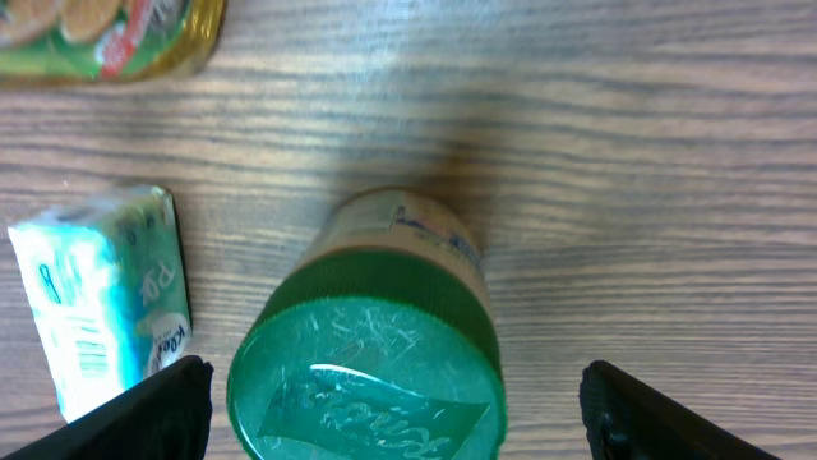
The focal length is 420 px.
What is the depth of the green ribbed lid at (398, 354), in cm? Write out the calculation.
True size ≈ 5.7 cm
Endpoints: (236, 354), (498, 354)
Apparent size = 498 - 236 = 262 px
Distance from the camera = focal length * true size / apparent size = 420 * 5.7 / 262 = 9.1 cm
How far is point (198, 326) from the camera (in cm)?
19.2
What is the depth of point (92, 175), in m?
0.17
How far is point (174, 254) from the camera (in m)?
0.17
